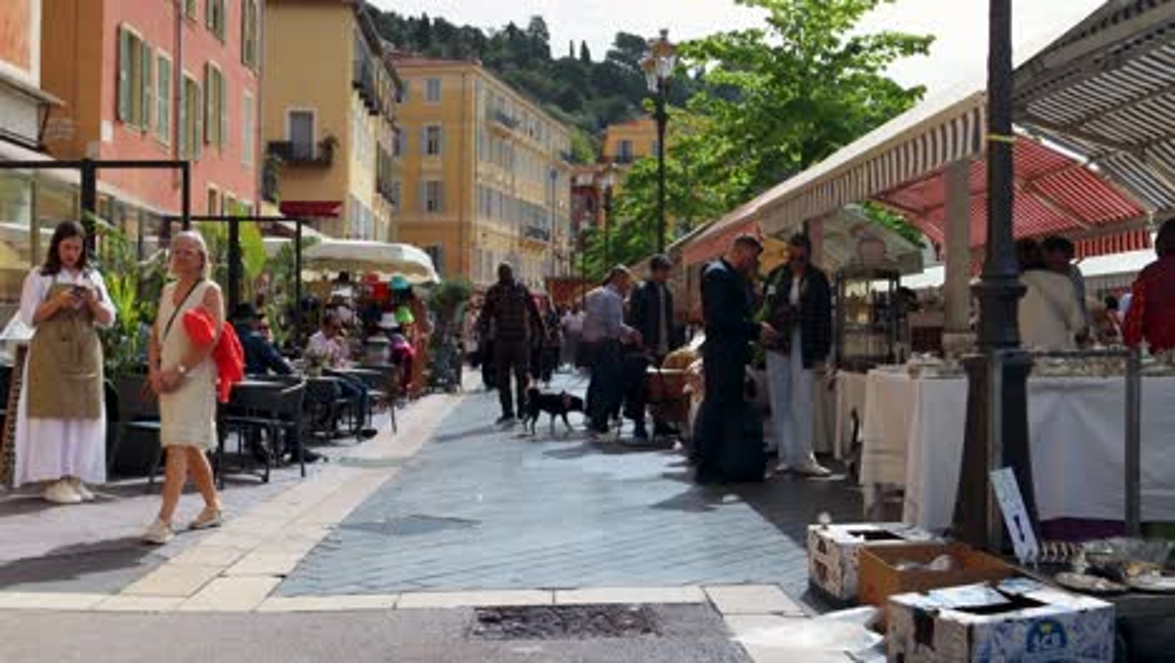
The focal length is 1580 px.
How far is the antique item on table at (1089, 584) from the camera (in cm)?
588.3
